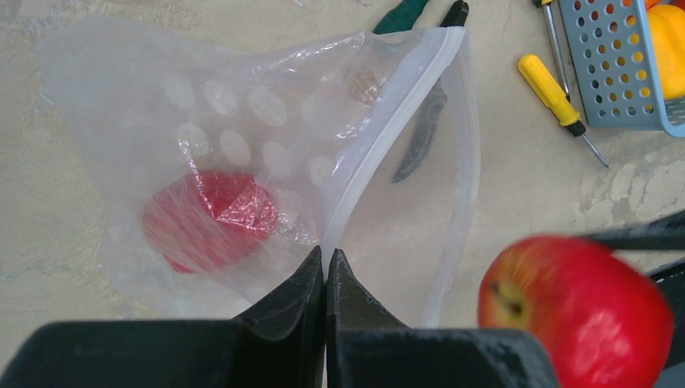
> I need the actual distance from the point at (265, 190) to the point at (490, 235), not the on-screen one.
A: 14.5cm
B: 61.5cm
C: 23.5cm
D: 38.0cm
C: 23.5cm
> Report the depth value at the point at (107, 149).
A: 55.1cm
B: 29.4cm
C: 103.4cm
B: 29.4cm
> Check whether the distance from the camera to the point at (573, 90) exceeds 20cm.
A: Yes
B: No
A: Yes
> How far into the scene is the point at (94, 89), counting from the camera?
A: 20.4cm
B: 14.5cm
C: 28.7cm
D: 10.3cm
C: 28.7cm
